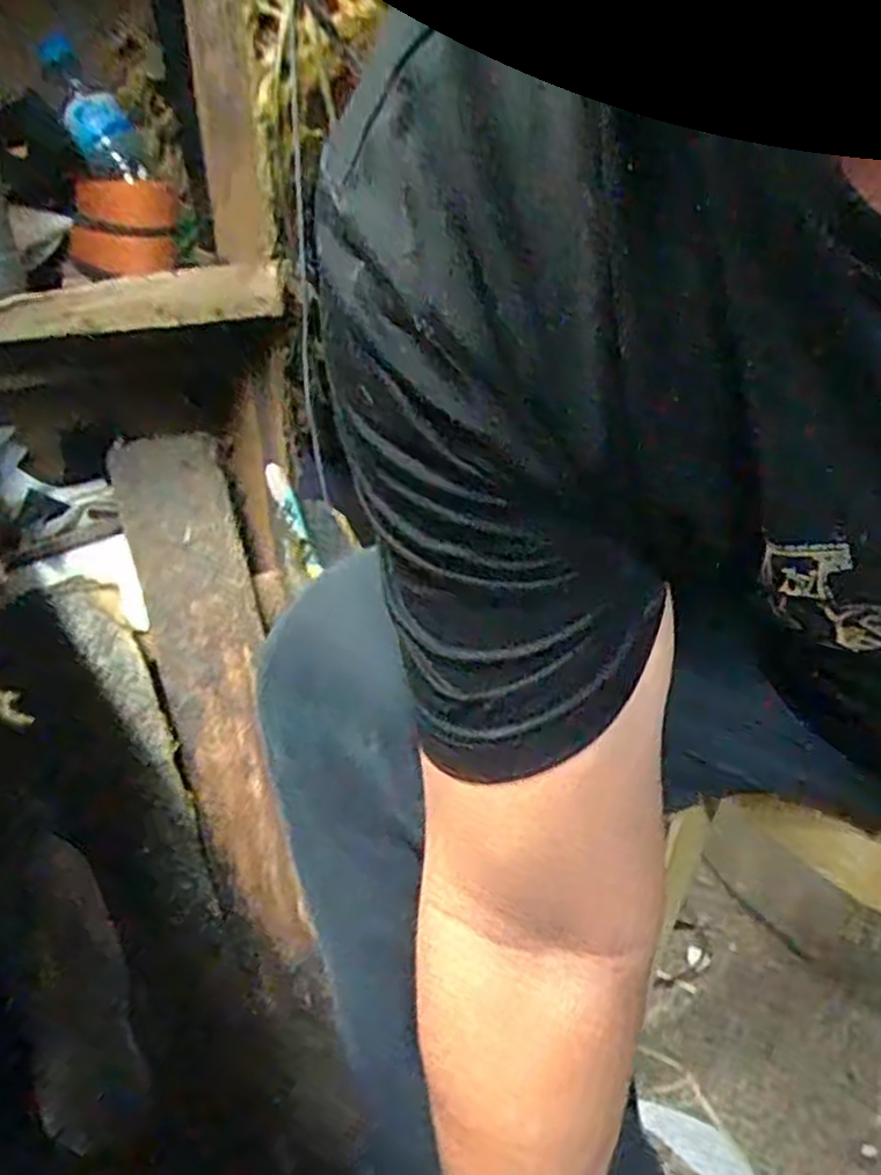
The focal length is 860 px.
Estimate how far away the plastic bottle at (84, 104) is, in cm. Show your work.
Edges: (43, 39), (134, 180)
Physical span ≈ 14.5 cm
Span in the image = √((134 - 43)² + (180 - 39)²) = 168 px
Distance = focal length × physical span / span in the image = 860 × 14.5 / 168 = 74.2 cm
